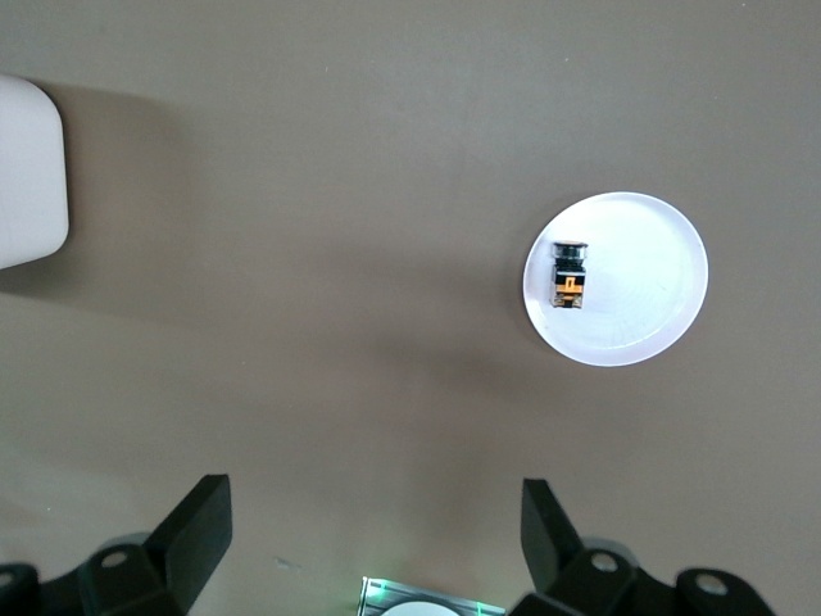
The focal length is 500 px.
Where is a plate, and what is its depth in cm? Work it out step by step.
Pixel: (645, 262)
Endpoints: (524, 279), (707, 279)
Size in pixels = 707 − 524 = 183 px
Physical size ≈ 18.7 cm
Distance from the camera = focal length × physical size / size in pixels = 500 × 18.7 / 183 = 51.1 cm
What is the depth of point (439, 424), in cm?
60.5
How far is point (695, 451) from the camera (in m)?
0.574
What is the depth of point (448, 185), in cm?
52.9
